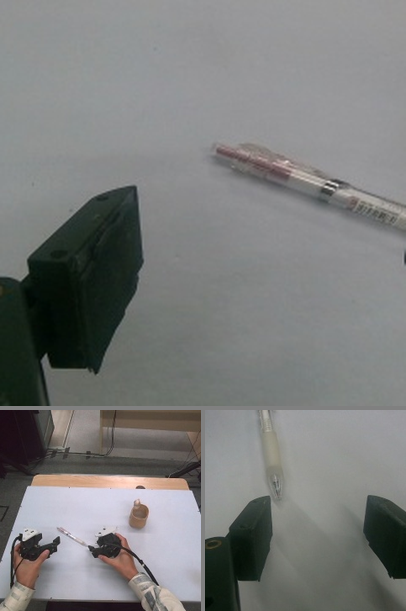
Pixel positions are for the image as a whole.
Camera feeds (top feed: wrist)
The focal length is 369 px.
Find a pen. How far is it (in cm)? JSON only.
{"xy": [310, 180], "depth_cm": 17.4}
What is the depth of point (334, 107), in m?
0.220
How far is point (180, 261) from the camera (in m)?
0.145
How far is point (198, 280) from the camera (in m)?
0.143
